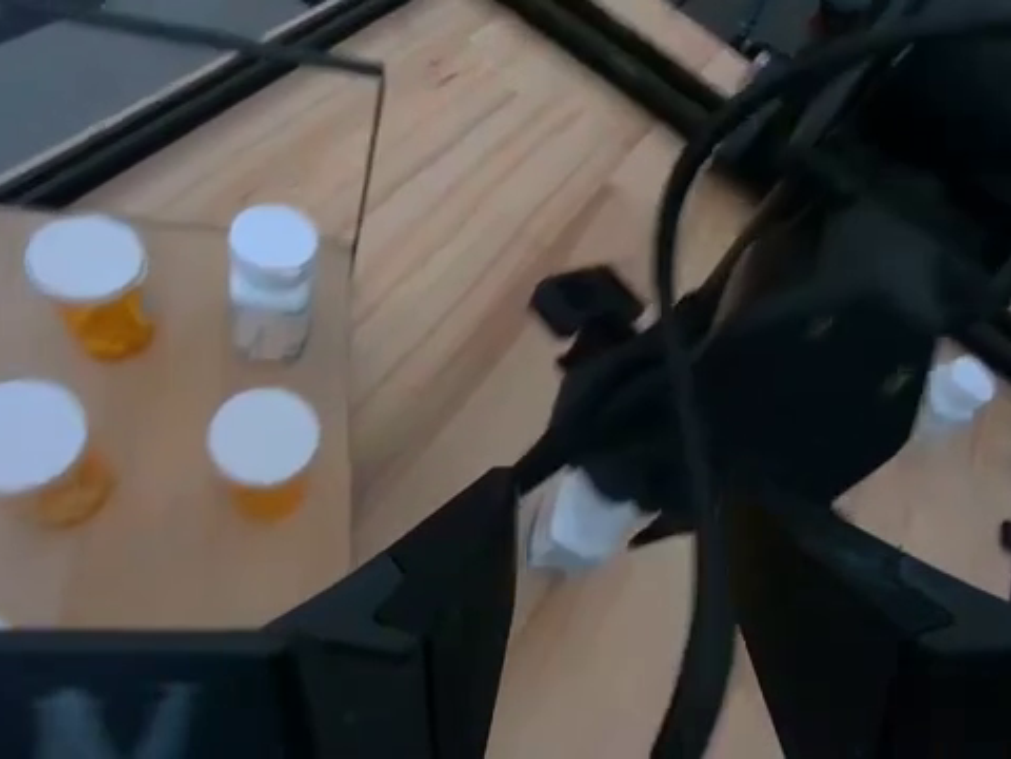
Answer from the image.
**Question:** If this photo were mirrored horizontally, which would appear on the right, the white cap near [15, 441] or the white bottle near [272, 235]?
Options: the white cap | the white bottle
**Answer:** the white cap

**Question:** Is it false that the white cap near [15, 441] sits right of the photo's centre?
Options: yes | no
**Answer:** yes

